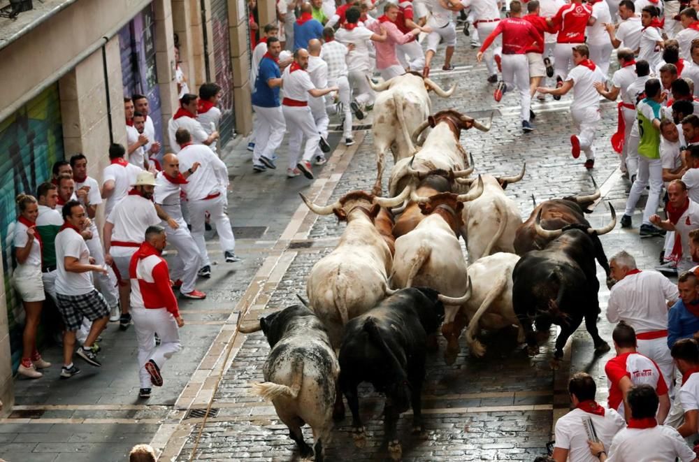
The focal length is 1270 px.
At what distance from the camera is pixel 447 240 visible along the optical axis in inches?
572

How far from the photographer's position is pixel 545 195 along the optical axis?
20.0 m

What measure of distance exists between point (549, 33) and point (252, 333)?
12.3 meters

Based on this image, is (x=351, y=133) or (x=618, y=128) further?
(x=351, y=133)

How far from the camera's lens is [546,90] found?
21438mm

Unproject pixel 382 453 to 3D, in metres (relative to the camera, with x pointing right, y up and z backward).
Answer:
(0.33, -2.24, -12.75)

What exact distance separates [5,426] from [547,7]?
1612 cm

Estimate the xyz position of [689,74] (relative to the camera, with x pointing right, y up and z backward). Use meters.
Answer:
(4.87, 2.24, -18.20)

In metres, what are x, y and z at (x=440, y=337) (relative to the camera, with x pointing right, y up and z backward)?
(1.11, -1.29, -15.43)

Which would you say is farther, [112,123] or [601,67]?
[601,67]

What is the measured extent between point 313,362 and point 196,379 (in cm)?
339

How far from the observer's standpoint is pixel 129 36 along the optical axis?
2033 centimetres

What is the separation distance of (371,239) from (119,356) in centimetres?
365

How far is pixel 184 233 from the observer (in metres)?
17.4

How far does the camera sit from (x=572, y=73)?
20.7 meters

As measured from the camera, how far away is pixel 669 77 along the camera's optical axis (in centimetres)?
1720

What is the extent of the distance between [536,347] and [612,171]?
772 centimetres

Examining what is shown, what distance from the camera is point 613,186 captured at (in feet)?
66.0

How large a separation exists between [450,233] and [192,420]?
366 cm

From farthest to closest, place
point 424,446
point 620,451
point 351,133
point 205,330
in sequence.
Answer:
point 351,133 > point 205,330 > point 424,446 > point 620,451

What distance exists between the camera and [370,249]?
14539mm

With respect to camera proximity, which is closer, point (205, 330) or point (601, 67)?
point (205, 330)

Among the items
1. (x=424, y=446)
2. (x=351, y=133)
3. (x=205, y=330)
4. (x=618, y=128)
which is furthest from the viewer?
(x=351, y=133)
